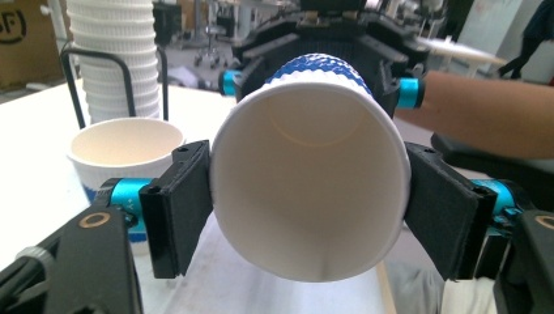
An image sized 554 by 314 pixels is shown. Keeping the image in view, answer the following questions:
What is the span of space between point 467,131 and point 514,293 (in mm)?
321

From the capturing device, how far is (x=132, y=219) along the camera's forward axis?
0.243 ft

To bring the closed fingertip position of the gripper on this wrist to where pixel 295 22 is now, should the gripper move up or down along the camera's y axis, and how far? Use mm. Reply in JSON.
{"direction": "up", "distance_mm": 102}

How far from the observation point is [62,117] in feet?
1.382

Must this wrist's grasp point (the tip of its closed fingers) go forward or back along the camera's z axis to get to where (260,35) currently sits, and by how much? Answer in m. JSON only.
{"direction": "forward", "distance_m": 0.085}

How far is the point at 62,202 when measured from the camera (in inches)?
10.64

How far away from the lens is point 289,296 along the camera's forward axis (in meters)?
0.218

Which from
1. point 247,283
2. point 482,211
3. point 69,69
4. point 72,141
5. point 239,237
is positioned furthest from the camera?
point 69,69

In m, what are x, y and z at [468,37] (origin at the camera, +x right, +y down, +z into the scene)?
(2.373, -1.483, 3.491)

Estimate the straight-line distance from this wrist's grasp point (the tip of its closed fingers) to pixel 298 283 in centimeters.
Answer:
14.9

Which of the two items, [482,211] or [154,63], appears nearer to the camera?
[482,211]

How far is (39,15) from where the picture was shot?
2043mm

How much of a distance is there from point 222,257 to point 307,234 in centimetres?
15.9

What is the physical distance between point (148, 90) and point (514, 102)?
40.4 cm

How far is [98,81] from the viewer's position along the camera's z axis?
11.36 inches

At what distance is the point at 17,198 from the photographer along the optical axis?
26.7 cm

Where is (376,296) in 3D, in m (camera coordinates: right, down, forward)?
(0.080, 0.112, 0.227)

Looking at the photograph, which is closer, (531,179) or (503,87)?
(503,87)

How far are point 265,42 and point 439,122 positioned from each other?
24.0cm

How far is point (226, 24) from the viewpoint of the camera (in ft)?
13.899

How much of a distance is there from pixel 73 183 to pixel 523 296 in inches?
14.00

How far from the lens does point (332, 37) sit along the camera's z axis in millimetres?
193

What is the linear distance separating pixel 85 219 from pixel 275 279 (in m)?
0.189

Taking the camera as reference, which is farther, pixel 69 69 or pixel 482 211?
pixel 69 69

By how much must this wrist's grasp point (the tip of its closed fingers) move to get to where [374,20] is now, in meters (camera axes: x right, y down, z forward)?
(0.055, -0.099, 0.076)

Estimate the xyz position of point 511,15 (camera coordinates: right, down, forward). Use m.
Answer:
(2.520, -1.524, 3.032)

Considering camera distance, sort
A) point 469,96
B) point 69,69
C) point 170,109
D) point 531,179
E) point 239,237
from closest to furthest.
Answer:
point 239,237, point 69,69, point 469,96, point 531,179, point 170,109
